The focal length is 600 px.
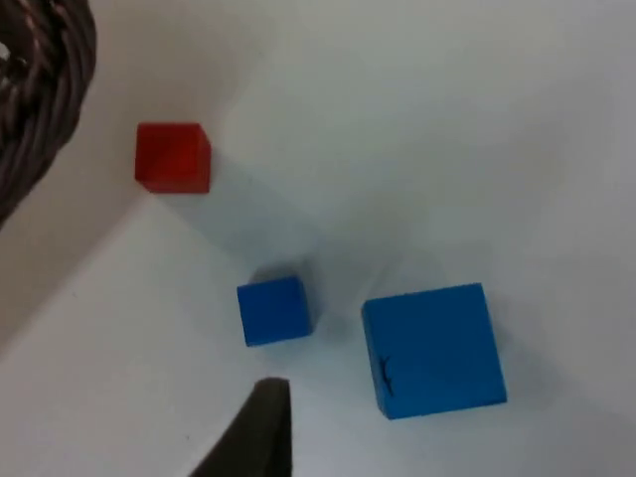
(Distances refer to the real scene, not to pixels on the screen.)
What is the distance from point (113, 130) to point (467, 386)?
215 millimetres

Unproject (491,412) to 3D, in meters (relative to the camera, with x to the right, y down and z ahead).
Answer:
(0.082, 0.074, 0.288)

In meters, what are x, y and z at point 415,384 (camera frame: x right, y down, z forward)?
(0.039, 0.051, 0.242)

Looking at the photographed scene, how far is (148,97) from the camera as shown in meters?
0.319

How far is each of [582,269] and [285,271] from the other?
146 mm

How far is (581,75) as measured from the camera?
31.9cm

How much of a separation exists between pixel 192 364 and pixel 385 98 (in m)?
0.167

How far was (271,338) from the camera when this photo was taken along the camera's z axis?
0.881 ft

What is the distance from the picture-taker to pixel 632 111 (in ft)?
1.032

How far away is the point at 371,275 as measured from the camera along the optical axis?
0.986 feet

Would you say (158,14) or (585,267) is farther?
(158,14)

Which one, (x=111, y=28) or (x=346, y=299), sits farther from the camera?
(x=111, y=28)

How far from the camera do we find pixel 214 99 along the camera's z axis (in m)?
0.318

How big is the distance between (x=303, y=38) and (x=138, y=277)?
6.00 inches

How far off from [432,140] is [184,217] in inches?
5.24

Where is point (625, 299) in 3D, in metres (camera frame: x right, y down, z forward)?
(0.150, 0.021, 0.297)

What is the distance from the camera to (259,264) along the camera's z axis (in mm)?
302

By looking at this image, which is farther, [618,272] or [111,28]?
[111,28]

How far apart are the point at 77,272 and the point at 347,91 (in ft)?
0.543

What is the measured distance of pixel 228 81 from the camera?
320 millimetres

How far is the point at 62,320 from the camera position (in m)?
0.298
